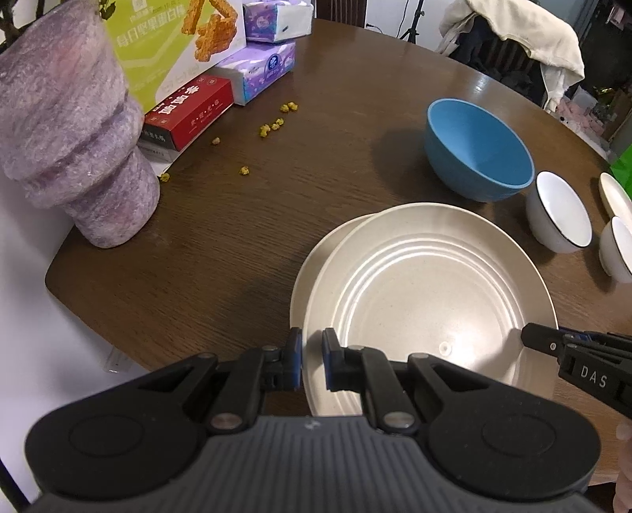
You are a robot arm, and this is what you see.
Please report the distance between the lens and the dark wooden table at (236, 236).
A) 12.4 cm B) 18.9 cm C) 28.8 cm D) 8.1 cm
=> C)
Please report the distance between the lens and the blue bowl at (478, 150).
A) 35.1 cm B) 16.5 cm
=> A)
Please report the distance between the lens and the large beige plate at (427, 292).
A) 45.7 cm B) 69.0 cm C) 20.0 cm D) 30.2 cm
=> C)
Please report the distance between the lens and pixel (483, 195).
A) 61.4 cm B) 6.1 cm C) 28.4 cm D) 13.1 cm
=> C)
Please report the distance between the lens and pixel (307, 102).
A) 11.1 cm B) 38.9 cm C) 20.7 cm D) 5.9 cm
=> B)
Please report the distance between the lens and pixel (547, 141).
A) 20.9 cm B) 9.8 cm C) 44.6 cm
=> C)
